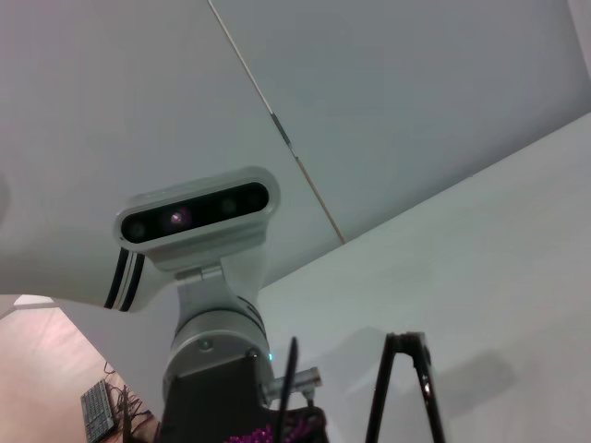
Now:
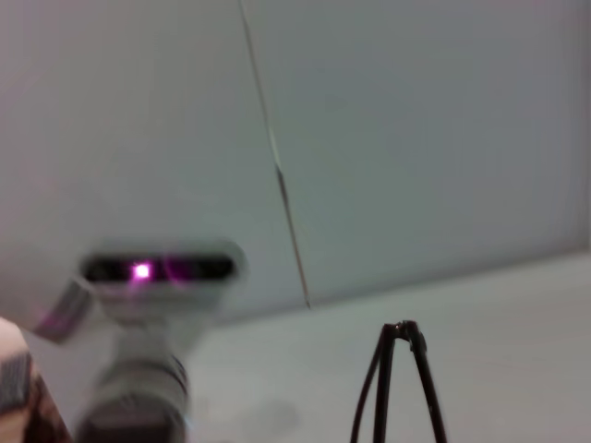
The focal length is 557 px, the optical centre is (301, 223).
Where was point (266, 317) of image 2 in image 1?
[305, 261]
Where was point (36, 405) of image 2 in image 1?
[127, 429]
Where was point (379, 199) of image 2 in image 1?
[376, 117]
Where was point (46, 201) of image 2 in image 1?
[71, 214]
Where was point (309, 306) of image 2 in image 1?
[343, 241]
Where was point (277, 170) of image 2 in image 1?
[271, 114]
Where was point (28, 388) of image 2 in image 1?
[114, 415]
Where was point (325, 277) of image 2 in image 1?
[349, 207]
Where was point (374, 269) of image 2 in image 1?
[392, 185]
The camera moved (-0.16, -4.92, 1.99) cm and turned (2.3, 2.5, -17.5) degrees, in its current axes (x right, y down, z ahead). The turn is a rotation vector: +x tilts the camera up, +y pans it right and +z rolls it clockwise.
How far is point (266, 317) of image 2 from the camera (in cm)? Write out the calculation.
In image 1: (305, 261)
Lens distortion: small
Corrected for the turn = (305, 261) rotated by (-2.3, -2.5, 17.5) degrees = (266, 279)
Parallax in y = 279 − 317 = -38 px
Pixels from centre = 279 − 223 = 56 px
Depth = (focal length × move down − pixels from centre × move ahead) ÷ parallax = (557 × (-4.92) − 56 × 1.99) ÷ (-38) = (-2740.44 − 111.44) ÷ (-38) = -2851.88 ÷ (-38) = 75.0 cm
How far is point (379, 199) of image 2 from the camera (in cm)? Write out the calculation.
In image 1: (376, 117)
Lens distortion: small
Corrected for the turn = (376, 117) rotated by (-2.3, -2.5, 17.5) degrees = (376, 164)
Parallax in y = 164 − 199 = -35 px
Pixels from centre = 164 − 223 = -59 px
Depth = (focal length × move down − pixels from centre × move ahead) ÷ parallax = (557 × (-4.92) − (-59) × 1.99) ÷ (-35) = (-2740.44 − (-117.41)) ÷ (-35) = -2623.03 ÷ (-35) = 74.9 cm
